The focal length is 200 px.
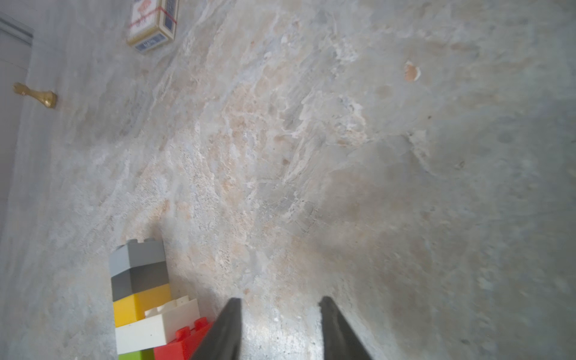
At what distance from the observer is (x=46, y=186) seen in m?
0.369

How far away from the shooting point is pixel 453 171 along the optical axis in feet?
0.337

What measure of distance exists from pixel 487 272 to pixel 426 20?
0.420ft

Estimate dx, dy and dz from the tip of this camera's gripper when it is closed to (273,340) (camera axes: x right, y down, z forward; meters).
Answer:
(-0.005, 0.045, 0.044)

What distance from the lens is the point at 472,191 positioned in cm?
9.9

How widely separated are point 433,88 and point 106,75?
397mm

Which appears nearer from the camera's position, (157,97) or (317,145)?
(317,145)

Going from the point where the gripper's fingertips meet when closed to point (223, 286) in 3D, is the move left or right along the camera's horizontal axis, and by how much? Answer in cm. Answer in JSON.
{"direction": "left", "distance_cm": 4.6}

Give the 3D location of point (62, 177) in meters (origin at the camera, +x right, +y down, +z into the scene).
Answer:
(-0.364, -0.022, 0.339)

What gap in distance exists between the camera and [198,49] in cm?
20.6

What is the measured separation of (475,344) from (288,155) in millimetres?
135

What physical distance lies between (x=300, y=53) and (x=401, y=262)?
146 mm

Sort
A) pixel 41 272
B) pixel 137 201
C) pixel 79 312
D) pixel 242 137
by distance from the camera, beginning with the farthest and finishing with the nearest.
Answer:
1. pixel 41 272
2. pixel 79 312
3. pixel 137 201
4. pixel 242 137

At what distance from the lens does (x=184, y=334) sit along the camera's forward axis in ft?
0.486

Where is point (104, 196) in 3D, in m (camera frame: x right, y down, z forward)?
(-0.230, 0.007, 0.267)

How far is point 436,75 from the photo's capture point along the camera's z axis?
0.110m

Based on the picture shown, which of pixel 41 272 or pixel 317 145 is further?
pixel 41 272

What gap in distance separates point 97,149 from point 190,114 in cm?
19.3

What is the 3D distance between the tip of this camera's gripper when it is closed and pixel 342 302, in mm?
47

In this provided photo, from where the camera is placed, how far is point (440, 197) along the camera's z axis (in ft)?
0.341

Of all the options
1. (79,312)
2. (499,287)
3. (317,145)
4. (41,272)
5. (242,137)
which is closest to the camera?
(499,287)

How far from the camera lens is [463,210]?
100 millimetres

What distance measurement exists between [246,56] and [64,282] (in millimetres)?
396

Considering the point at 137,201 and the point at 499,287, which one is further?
the point at 137,201

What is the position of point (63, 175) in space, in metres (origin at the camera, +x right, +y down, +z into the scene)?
(-0.359, -0.024, 0.337)

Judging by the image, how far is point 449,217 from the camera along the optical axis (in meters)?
0.102

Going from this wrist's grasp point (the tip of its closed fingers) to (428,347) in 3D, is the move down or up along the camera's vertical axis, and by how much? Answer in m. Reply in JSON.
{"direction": "down", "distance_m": 0.022}
